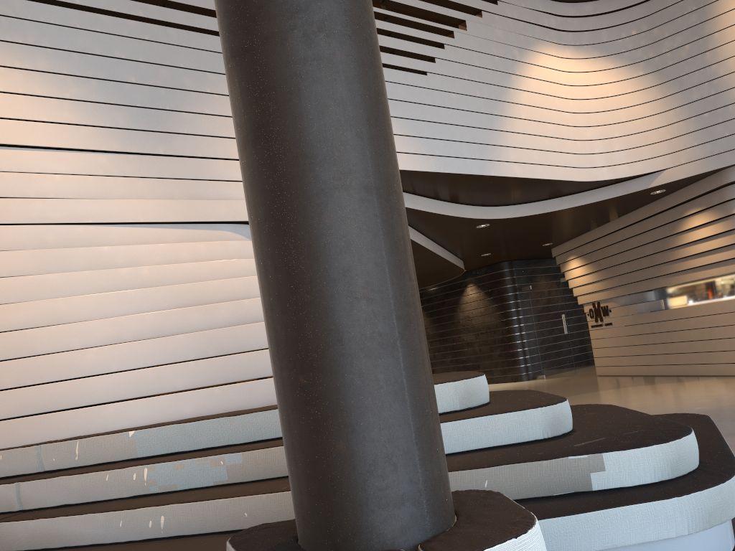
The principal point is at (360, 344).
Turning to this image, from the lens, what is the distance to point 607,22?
827 cm

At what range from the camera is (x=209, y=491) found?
3.28m

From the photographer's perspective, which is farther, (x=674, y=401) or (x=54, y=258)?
(x=674, y=401)

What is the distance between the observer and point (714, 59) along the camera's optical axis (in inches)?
303

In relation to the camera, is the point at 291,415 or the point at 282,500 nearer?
the point at 291,415

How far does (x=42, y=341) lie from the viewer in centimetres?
397

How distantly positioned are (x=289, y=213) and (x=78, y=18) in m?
4.27

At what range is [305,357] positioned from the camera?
1357mm

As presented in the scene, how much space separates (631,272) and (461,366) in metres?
5.41

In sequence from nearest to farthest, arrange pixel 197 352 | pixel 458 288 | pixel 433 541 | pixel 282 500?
pixel 433 541 → pixel 282 500 → pixel 197 352 → pixel 458 288

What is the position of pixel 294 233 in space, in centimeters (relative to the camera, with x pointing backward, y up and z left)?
(-135, 24, 14)

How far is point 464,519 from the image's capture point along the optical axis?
4.75 ft

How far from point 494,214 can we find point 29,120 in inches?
238

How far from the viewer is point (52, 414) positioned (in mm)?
3797

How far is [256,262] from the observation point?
1.46m

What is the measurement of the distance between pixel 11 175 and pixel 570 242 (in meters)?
10.4

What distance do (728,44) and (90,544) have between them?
8.60 metres

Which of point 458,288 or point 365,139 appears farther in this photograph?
point 458,288

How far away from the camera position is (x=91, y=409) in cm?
378

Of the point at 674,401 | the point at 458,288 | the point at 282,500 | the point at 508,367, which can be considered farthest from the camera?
the point at 458,288

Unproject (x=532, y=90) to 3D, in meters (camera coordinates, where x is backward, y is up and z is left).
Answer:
(-7.68, 3.08, -2.09)

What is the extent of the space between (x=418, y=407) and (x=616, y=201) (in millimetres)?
8564

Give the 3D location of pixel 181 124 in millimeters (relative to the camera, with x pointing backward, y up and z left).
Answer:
(-4953, 1718, 1400)
